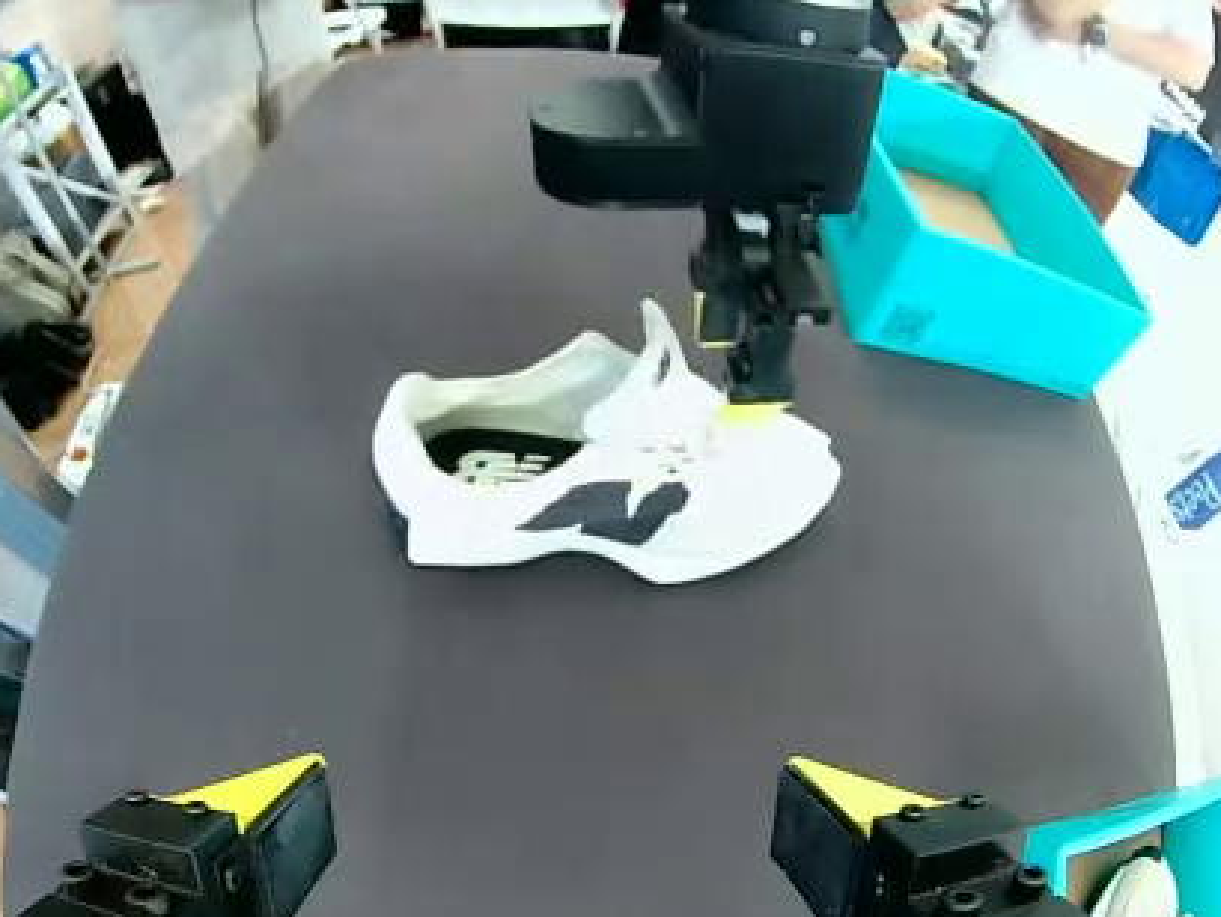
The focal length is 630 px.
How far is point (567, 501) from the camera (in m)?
0.332
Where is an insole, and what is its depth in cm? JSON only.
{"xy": [486, 457], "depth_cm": 38.1}
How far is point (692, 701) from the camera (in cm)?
36.5
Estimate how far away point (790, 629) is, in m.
0.385
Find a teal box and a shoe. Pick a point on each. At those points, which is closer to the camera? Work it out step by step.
Teal box: at (1046, 314), depth ~ 39.6 cm
Shoe: at (606, 451), depth ~ 32.7 cm
Compare the depths: 32.7 < 39.6
Closer: shoe
